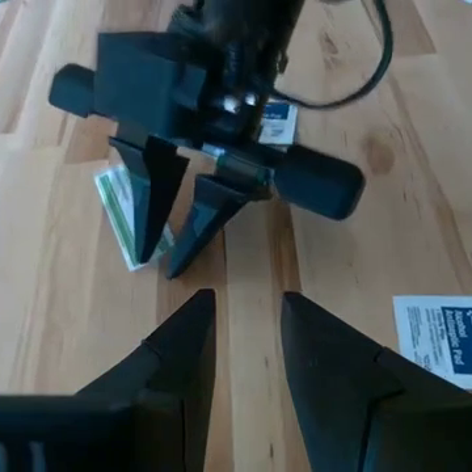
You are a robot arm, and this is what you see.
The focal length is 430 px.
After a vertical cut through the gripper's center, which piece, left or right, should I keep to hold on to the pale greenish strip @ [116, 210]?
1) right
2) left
2)

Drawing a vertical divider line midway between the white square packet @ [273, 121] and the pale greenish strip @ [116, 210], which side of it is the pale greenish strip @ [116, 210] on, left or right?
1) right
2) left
2)

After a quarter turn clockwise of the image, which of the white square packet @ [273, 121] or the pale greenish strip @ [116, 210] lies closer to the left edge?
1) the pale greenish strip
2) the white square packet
1)

